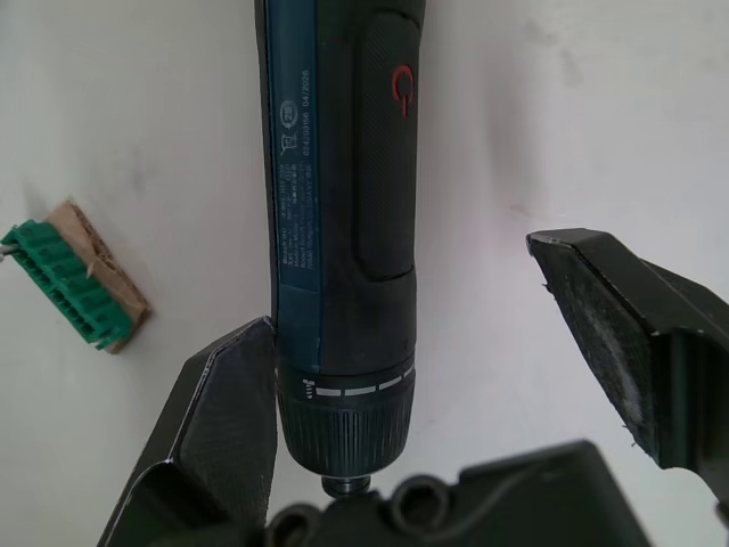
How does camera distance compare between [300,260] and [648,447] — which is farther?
[300,260]

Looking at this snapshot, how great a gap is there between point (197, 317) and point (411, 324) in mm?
71

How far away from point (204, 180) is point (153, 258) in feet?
0.101

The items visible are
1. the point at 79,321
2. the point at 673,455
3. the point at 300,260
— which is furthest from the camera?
the point at 79,321

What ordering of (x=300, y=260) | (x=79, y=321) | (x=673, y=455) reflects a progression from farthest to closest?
(x=79, y=321) → (x=300, y=260) → (x=673, y=455)

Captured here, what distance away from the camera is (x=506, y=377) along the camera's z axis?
0.125m

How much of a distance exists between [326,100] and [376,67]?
0.039 feet

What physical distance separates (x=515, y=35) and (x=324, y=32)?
5.0 centimetres

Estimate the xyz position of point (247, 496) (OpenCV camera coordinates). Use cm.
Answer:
(-2.0, 3.8, 7.5)

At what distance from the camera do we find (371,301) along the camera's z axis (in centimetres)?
10.0

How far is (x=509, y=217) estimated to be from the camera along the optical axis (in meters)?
0.118

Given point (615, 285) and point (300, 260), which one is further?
point (300, 260)

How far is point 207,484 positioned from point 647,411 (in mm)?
67

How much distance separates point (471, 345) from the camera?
125 millimetres

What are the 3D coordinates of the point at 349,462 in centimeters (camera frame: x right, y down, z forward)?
(-0.4, 4.7, 10.8)

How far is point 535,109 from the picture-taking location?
0.110 metres

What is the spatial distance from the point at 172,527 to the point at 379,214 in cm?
6.5

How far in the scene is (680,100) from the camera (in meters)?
0.104

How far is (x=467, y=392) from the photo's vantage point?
0.128m

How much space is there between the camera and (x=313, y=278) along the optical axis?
3.83 inches

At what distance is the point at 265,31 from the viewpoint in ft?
0.297

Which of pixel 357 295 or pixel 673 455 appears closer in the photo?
pixel 673 455

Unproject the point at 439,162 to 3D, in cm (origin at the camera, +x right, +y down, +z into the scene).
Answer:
(1.9, -2.9, 11.7)
